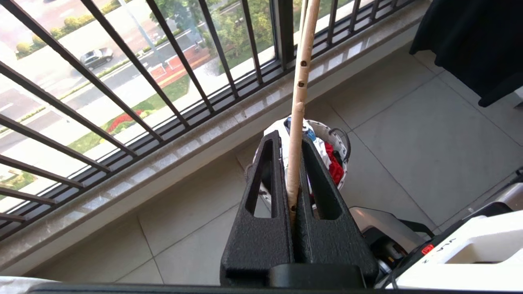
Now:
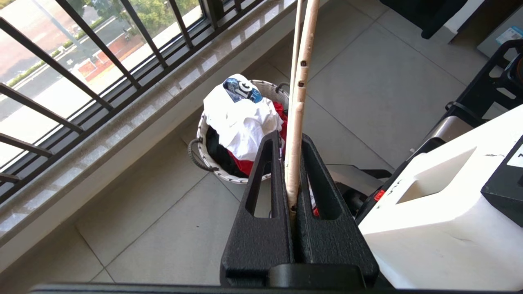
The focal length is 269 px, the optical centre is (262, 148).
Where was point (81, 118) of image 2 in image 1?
[163, 129]
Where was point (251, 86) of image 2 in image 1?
[307, 127]
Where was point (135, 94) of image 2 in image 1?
[208, 116]
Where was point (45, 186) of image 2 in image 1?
[125, 179]
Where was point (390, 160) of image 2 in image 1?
[432, 215]
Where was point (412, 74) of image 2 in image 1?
[468, 133]
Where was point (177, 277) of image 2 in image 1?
[211, 281]
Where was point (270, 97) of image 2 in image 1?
[322, 137]
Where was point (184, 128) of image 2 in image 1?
[241, 149]
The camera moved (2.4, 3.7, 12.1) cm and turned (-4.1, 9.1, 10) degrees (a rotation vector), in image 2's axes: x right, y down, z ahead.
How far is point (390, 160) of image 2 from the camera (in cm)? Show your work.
In image 1: (432, 215)
Lens distortion: small
With the camera's turn undone = (432, 215) rotated by (4.1, -9.1, -10) degrees = (382, 166)
Parallax in x = 382 - 390 = -8 px, too small to triangulate
Depth by eye ≈ 120.7 cm
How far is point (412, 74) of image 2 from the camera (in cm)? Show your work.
In image 1: (468, 133)
Lens distortion: small
With the camera's turn undone = (468, 133) rotated by (4.1, -9.1, -10) degrees = (402, 87)
Parallax in y = 87 - 74 = 13 px
Pixels from centre = 87 - 148 = -61 px
Depth = (focal length × move down - pixels from centre × move ahead) / parallax = (269 × 3.7 - (-61) × 12.1) / 13 = (995.3 - (-738.1)) / 13 = 1733.4 / 13 = 133.3 cm
